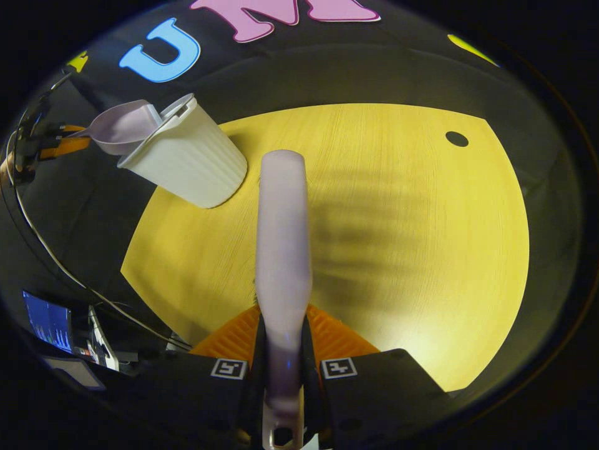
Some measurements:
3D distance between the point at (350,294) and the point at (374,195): 0.179 m
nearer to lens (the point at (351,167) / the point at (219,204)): the point at (351,167)
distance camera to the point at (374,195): 0.309 m
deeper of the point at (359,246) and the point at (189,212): the point at (189,212)
